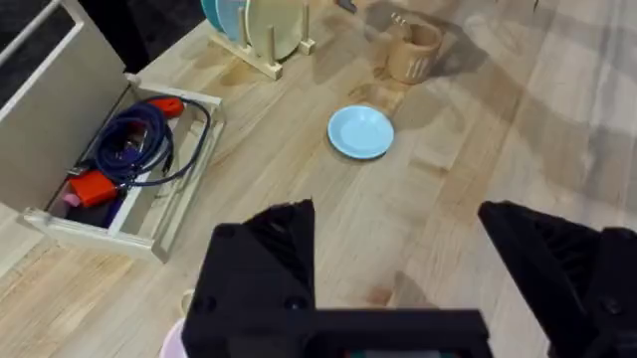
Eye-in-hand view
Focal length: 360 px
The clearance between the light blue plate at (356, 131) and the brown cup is 7.4 centimeters.
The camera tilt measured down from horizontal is 59 degrees.
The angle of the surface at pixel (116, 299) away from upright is 90 degrees.
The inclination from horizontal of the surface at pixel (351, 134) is 2 degrees.
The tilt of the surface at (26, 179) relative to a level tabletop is 80 degrees.
